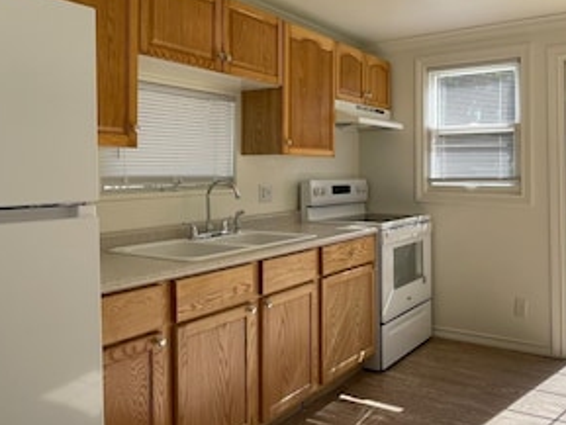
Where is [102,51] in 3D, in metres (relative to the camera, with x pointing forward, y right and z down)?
(2.20, -0.68, -0.64)

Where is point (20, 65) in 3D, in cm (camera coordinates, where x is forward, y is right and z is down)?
(130, -58, -34)

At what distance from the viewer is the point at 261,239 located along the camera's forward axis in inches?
120

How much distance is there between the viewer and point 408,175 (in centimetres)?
407

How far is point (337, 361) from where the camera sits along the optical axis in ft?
10.2

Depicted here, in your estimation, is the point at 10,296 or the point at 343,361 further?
the point at 343,361

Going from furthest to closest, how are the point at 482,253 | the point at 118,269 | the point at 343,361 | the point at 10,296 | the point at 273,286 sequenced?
the point at 482,253 → the point at 343,361 → the point at 273,286 → the point at 118,269 → the point at 10,296

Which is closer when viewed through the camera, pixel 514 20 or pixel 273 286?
pixel 273 286

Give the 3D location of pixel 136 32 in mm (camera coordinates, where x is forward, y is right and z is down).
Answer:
(2297, -585, -757)

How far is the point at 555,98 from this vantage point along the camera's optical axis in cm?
335

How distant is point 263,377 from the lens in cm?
261

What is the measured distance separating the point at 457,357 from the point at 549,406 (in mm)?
836

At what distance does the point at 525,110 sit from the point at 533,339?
62.5 inches

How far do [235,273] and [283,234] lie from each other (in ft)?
2.28

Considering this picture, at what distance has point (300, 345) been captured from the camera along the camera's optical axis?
111 inches

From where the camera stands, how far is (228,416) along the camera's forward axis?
242 cm

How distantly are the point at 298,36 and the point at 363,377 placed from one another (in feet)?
6.94

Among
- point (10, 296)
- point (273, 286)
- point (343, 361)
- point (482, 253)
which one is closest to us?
point (10, 296)

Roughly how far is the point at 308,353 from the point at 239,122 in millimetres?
1391

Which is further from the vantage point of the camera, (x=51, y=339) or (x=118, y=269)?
(x=118, y=269)

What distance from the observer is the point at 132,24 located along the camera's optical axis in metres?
2.28

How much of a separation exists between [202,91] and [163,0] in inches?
28.7

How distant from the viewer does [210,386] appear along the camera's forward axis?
91.9 inches
